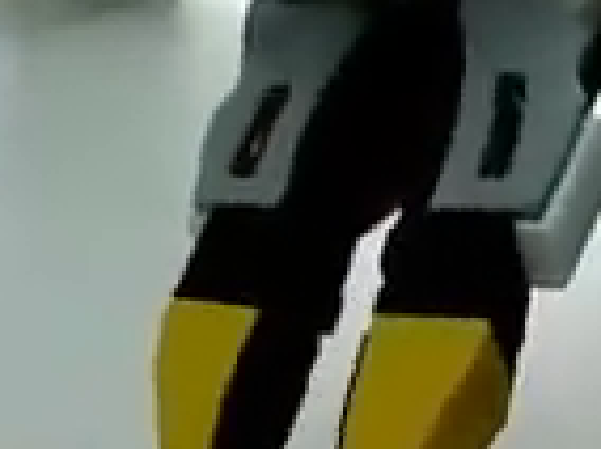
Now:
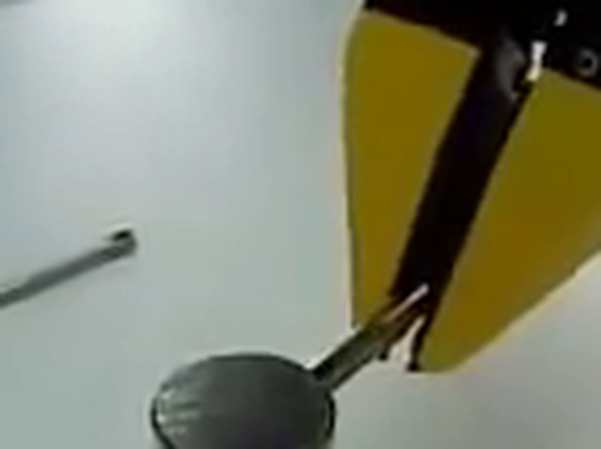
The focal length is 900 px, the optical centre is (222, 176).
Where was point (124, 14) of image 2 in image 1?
out of view
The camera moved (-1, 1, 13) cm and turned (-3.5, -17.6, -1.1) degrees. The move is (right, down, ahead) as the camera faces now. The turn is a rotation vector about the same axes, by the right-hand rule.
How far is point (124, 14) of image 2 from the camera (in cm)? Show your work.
In image 1: out of view, so can't triangulate
Depth by eye ~ 43.6 cm
